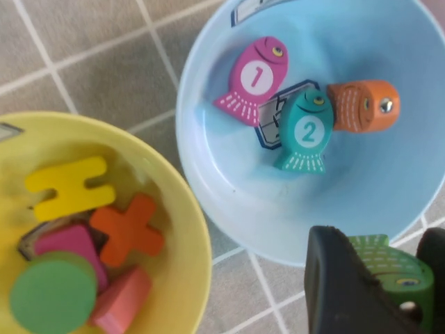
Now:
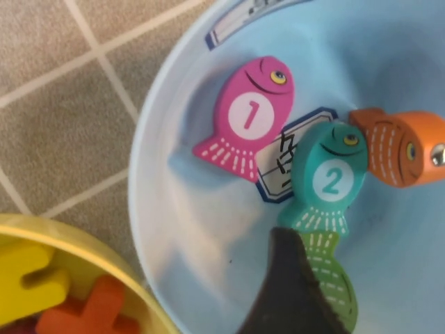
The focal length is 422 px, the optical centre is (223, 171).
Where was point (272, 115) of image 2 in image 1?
[272, 78]
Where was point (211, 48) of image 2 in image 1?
[232, 25]
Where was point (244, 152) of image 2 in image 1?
[250, 103]
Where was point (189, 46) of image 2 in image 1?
[221, 16]
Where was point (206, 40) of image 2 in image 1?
[231, 15]
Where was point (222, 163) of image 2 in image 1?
[234, 110]
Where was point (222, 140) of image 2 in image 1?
[235, 93]
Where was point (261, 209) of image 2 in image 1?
[259, 152]
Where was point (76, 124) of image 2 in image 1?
[130, 77]
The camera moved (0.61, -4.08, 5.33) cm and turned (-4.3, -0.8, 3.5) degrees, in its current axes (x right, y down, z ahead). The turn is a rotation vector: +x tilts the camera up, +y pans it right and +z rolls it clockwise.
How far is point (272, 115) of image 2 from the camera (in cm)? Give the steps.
In image 1: (272, 78)
Lens distortion: small
Without the rotation = (272, 78) rotated by (4.3, 0.8, -3.5) degrees = (272, 41)
Parallax in y = 41 − 115 = -74 px
Pixels from centre = 41 − 171 = -130 px
Depth = (focal length × move down − pixels from centre × move ahead) ÷ parallax = (422 × (-4.08) − (-130) × 5.33) ÷ (-74) = (-1721.76 − (-692.9)) ÷ (-74) = -1028.86 ÷ (-74) = 13.9 cm
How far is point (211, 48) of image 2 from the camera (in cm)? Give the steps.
In image 1: (232, 25)
Lens distortion: small
Without the rotation = (232, 25) rotated by (4.3, 0.8, -3.5) degrees = (228, -12)
Parallax in y = -12 − 48 = -60 px
Pixels from centre = -12 − 171 = -183 px
Depth = (focal length × move down − pixels from centre × move ahead) ÷ parallax = (422 × (-4.08) − (-183) × 5.33) ÷ (-60) = (-1721.76 − (-975.39)) ÷ (-60) = -746.37 ÷ (-60) = 12.4 cm
